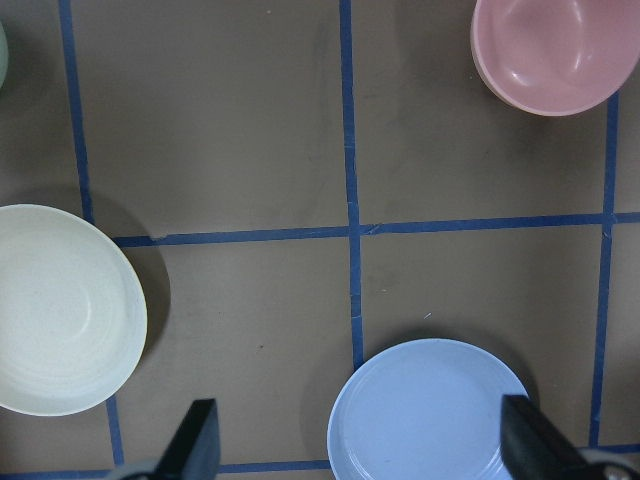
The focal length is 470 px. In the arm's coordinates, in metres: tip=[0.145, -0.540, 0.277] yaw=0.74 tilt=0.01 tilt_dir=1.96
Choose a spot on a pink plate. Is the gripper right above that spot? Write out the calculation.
Pink plate: at (554, 57)
Where the gripper would land: (334, 271)
Gap right in the picture: about 0.196 m
Gap up in the picture: about 0.187 m
Picture right, in the arm's axes = (cos(yaw), sin(yaw)) = (cos(0.74), sin(0.74)) = (0.738, 0.674)
Picture up, in the arm's axes = (-sin(yaw), cos(yaw)) = (-0.674, 0.738)
Move = gap right * picture right + gap up * picture up = 0.196 * (0.738, 0.674) + 0.187 * (-0.674, 0.738) = (0.019, 0.270) m
New position = tip + move = (0.145, -0.540) + (0.019, 0.270) = (0.164, -0.270) m
Distance to move = sqrt(0.019^2 + 0.270^2) = 0.271 m
Lined up (within 0.02 m)? 0.271 >= 0.02, so no
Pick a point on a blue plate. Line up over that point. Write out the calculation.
Blue plate: at (416, 414)
Where the gripper would land: (334, 271)
Gap right in the picture: about 0.079 m
Gap up in the picture: about -0.146 m
Picture right, in the arm's axes = (cos(yaw), sin(yaw)) = (cos(0.74), sin(0.74)) = (0.738, 0.674)
Picture up, in the arm's axes = (-sin(yaw), cos(yaw)) = (-0.674, 0.738)
Move = gap right * picture right + gap up * picture up = 0.079 * (0.738, 0.674) + (-0.146) * (-0.674, 0.738) = (0.157, -0.055) m
New position = tip + move = (0.145, -0.540) + (0.157, -0.055) = (0.302, -0.595) m
Distance to move = sqrt(0.157^2 + (-0.055)^2) = 0.166 m
Lined up before the move (within 0.02 m)? 0.166 >= 0.02, so no
